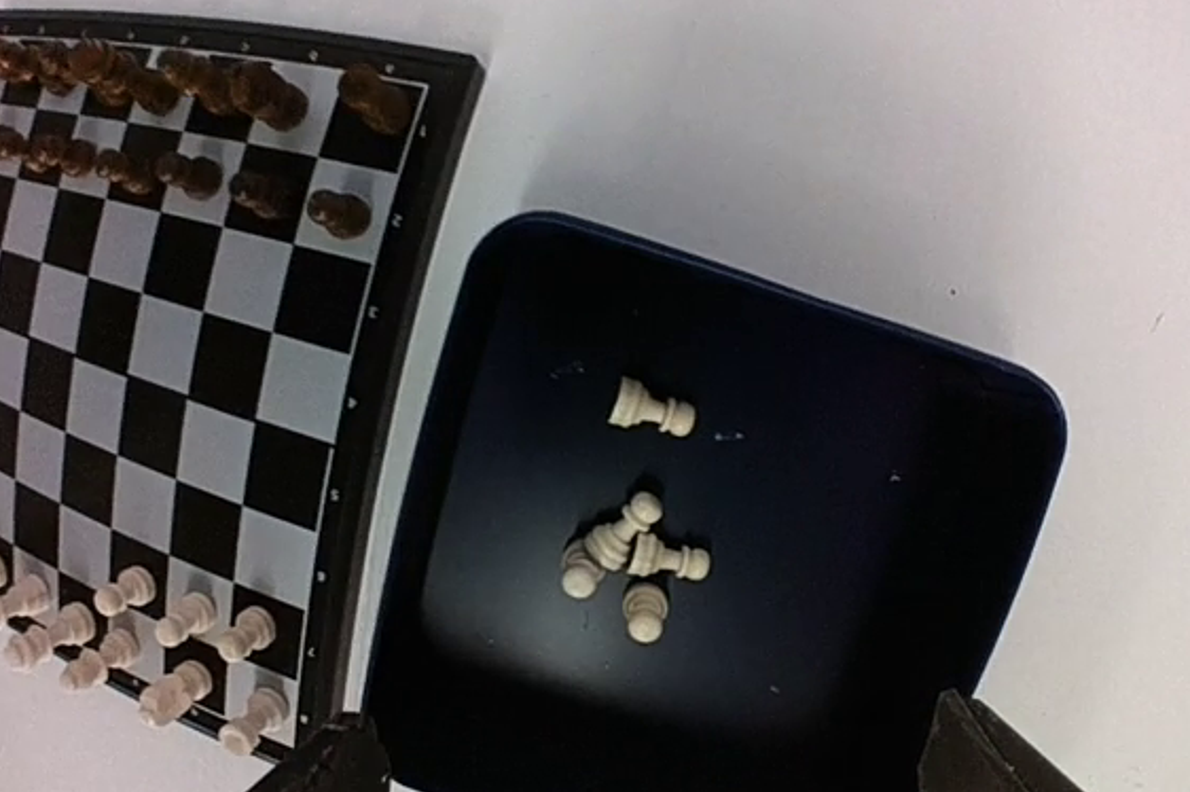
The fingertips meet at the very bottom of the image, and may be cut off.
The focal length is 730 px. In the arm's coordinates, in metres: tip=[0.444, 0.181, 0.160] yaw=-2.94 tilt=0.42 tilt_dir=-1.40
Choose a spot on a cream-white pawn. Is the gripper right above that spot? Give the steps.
Cream-white pawn: pixel (638, 407)
Where the gripper would land: (647, 523)
Offset right in the image ~ -0.002 m
Offset up in the image ~ 0.038 m
Image right, in the arm's axes = (cos(yaw), sin(yaw)) = (cos(-2.94), sin(-2.94)) = (-0.980, -0.200)
Image up, in the arm's axes = (-sin(yaw), cos(yaw)) = (0.200, -0.980)
Move = offset right * image right + offset up * image up = -0.002 * (-0.980, -0.200) + 0.038 * (0.200, -0.980) = (0.010, -0.037) m
Target = tip + move = (0.444, 0.181) + (0.010, -0.037) = (0.454, 0.144) m
Length of the move = sqrt(0.010**2 + (-0.037)**2) = 0.038 m
Lined up (within 0.02 m)? 0.038 >= 0.02, so no
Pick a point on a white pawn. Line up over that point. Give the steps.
White pawn: pixel (191, 617)
Where the gripper would land: (647, 523)
Offset right in the image ~ -0.173 m
Offset up in the image ~ -0.037 m
Image right, in the arm's axes = (cos(yaw), sin(yaw)) = (cos(-2.94), sin(-2.94)) = (-0.980, -0.200)
Image up, in the arm's axes = (-sin(yaw), cos(yaw)) = (0.200, -0.980)
Move = offset right * image right + offset up * image up = -0.173 * (-0.980, -0.200) + (-0.037) * (0.200, -0.980) = (0.162, 0.071) m
Target = tip + move = (0.444, 0.181) + (0.162, 0.071) = (0.606, 0.252) m
Length of the move = sqrt(0.162**2 + 0.071**2) = 0.177 m
Lined up before moving (within 0.02 m)? 0.177 >= 0.02, so no
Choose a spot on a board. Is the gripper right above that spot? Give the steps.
Board: pixel (200, 354)
Where the gripper would land: (647, 523)
Offset right in the image ~ -0.163 m
Offset up in the image ~ 0.061 m
Image right, in the arm's axes = (cos(yaw), sin(yaw)) = (cos(-2.94), sin(-2.94)) = (-0.980, -0.200)
Image up, in the arm's axes = (-sin(yaw), cos(yaw)) = (0.200, -0.980)
Move = offset right * image right + offset up * image up = -0.163 * (-0.980, -0.200) + 0.061 * (0.200, -0.980) = (0.172, -0.027) m
Target = tip + move = (0.444, 0.181) + (0.172, -0.027) = (0.616, 0.154) m
Length of the move = sqrt(0.172**2 + (-0.027)**2) = 0.174 m
Lined up (within 0.02 m)? 0.174 >= 0.02, so no
